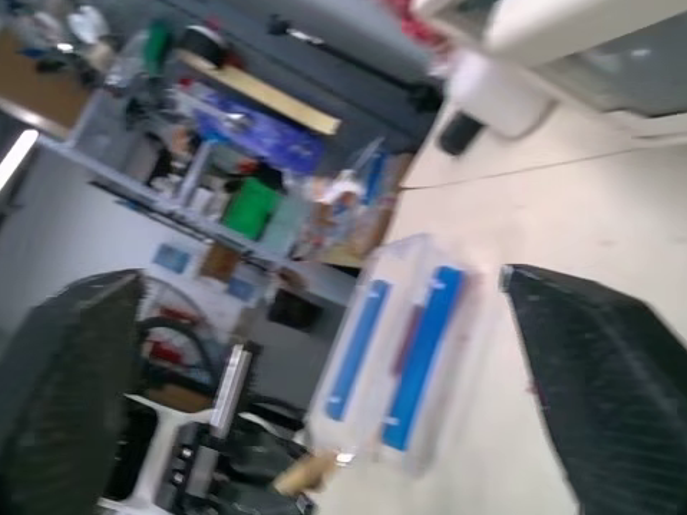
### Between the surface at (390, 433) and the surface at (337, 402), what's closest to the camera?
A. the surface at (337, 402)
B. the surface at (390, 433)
B

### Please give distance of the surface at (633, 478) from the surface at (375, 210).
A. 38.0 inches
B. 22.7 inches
A

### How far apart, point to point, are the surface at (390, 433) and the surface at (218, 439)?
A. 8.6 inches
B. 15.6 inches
A

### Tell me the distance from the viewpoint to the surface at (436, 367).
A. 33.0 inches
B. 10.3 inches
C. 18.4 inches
C

